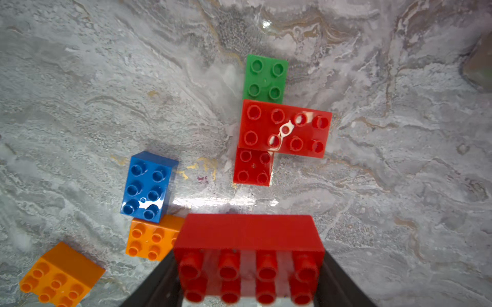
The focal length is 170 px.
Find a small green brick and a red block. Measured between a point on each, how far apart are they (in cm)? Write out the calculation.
Small green brick: pixel (265, 78), depth ≈ 13.2 cm
Red block: pixel (280, 128), depth ≈ 12.1 cm
Gap across the image ≈ 3.8 cm
Depth gap = 13.2 - 12.1 = 1.1 cm
Distance = √(gap across the image² + depth gap²) = √(3.8² + 1.1²) = 4.0 cm
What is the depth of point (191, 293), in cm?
6.1
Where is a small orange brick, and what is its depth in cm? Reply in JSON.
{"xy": [151, 238], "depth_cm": 14.7}
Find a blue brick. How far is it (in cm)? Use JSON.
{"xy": [152, 170], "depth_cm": 13.9}
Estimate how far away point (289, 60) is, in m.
0.150
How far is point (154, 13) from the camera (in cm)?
13.5
